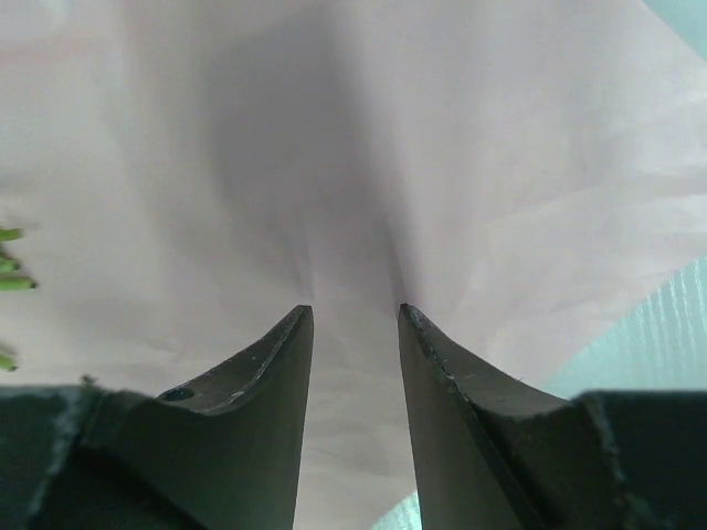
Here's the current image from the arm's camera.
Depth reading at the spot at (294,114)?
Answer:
about 15 centimeters
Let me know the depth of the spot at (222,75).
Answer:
about 15 centimeters
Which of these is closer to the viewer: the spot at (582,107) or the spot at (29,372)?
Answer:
the spot at (582,107)
